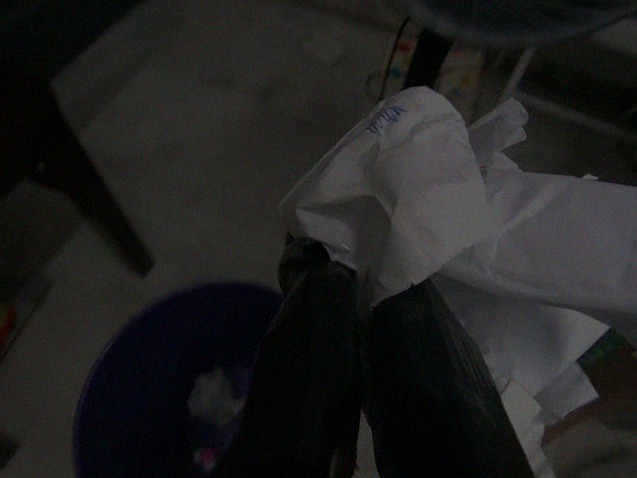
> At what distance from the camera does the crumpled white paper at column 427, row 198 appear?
72 millimetres
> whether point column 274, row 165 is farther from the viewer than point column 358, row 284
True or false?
true
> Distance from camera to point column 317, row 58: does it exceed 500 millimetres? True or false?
true
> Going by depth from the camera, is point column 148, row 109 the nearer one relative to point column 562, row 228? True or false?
false
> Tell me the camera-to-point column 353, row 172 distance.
78 millimetres
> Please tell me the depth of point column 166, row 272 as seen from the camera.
775 millimetres
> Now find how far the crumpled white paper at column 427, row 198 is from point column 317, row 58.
1055 millimetres
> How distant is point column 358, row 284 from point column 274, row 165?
826 millimetres
